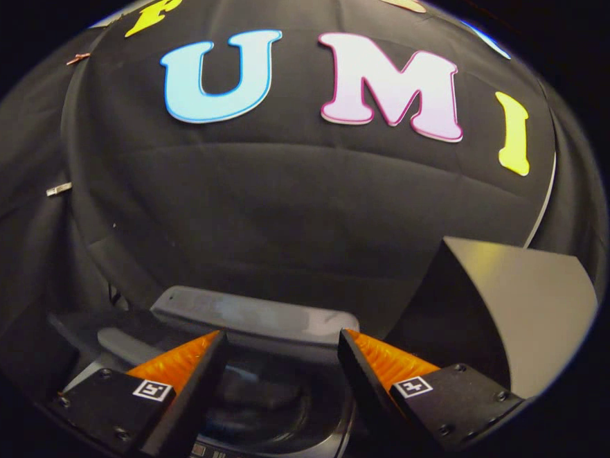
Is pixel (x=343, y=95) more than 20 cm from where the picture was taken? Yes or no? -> Yes.
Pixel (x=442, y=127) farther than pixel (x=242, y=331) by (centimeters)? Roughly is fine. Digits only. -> 15
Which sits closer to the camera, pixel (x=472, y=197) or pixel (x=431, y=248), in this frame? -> pixel (x=472, y=197)
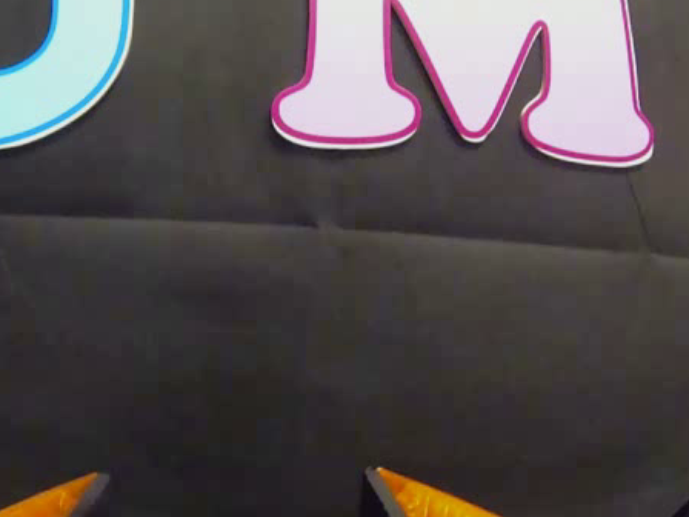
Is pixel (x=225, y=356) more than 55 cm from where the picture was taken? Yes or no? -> No.
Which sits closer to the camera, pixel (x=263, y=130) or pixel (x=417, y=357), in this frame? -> pixel (x=263, y=130)
